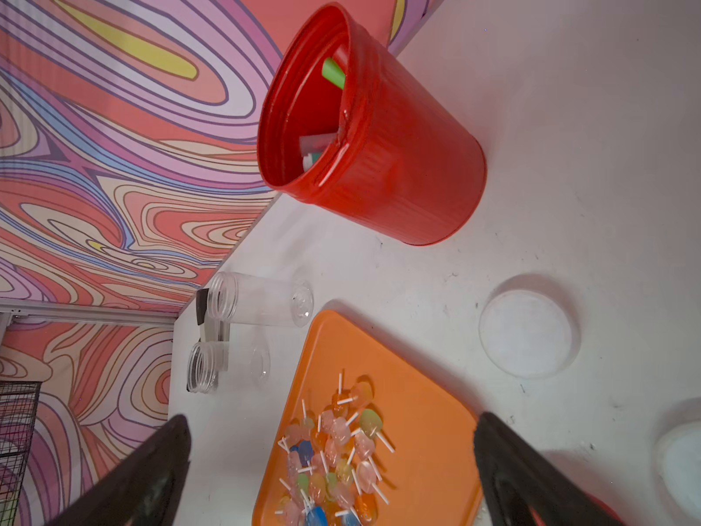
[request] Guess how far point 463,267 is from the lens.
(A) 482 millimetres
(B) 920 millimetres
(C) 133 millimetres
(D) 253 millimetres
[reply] (D) 253 millimetres
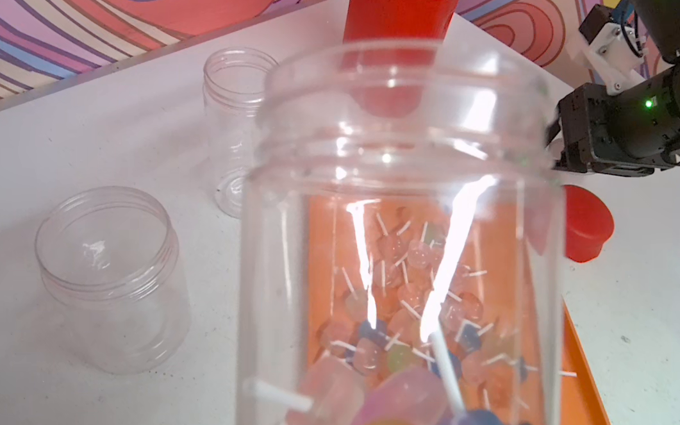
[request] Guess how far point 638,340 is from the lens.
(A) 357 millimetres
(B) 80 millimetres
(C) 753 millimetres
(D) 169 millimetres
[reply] (A) 357 millimetres
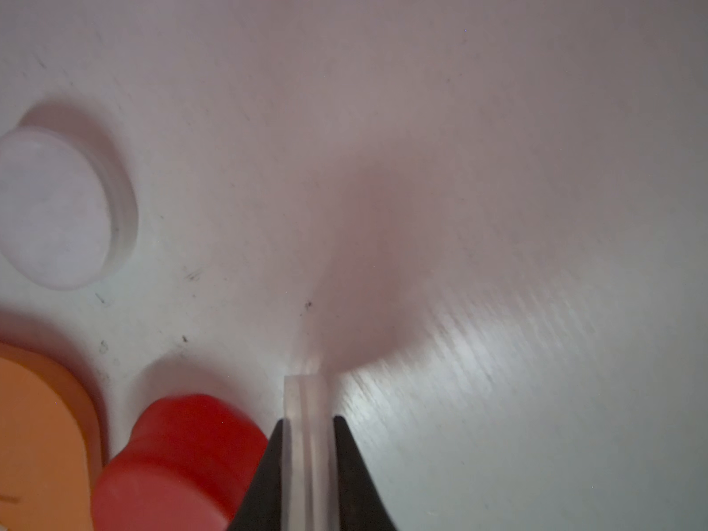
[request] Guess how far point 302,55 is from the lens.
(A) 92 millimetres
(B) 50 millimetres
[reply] (A) 92 millimetres
